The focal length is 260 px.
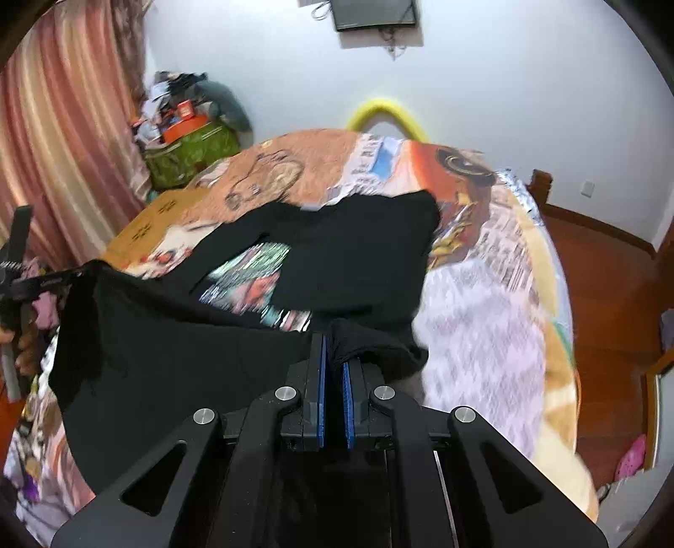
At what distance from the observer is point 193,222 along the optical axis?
1.874ft

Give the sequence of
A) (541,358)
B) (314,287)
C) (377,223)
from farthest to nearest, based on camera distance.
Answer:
(377,223)
(314,287)
(541,358)

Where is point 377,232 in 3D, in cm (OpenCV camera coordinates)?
(5.9, -5.7, 30.2)

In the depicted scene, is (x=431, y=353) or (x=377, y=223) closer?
(x=431, y=353)

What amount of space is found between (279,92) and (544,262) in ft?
5.069

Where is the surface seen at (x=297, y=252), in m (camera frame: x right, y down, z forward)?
(-0.038, -0.034, 0.318)

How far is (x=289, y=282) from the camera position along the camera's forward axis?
0.915 feet

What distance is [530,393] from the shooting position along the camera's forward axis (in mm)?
147

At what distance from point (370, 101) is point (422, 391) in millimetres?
1387

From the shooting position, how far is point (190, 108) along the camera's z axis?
115.0 centimetres

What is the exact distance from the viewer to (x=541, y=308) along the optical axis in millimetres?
198

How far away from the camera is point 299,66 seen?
1.064 meters

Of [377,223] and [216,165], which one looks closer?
[377,223]

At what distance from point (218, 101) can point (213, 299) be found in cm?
153.9

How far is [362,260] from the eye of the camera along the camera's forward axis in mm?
273

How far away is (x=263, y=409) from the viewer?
6.8 cm

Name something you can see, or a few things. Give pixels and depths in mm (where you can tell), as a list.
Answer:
- curtain [63, 139]
- shirt [346, 253]: 286 mm

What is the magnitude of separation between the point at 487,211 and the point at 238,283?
40.0cm
